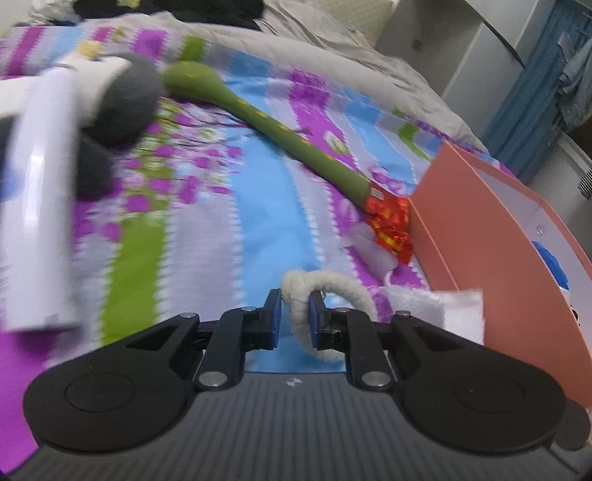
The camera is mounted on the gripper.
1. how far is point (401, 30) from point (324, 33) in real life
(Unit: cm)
Around 131cm
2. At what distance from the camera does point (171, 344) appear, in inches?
Around 3in
